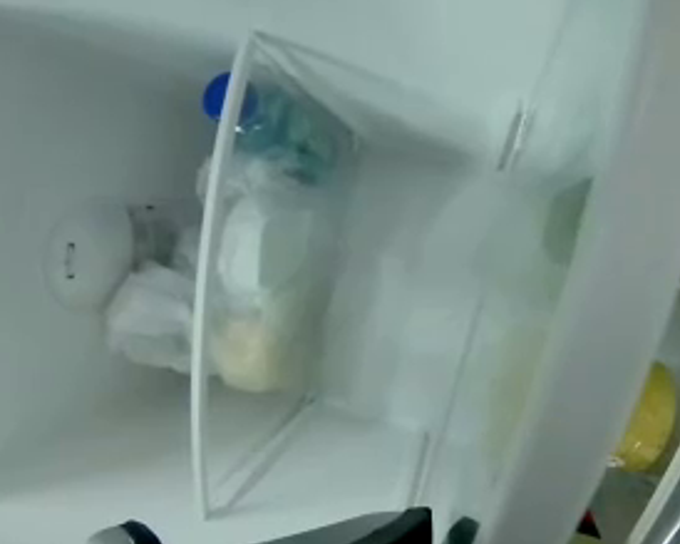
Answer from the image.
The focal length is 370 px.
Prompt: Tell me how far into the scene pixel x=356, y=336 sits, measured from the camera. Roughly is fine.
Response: 546 millimeters

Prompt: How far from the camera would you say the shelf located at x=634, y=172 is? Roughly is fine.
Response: 38 millimeters

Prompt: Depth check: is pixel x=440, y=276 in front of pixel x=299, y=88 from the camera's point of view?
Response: No

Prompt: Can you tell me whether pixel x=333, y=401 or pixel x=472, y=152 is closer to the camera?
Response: Pixel x=472, y=152

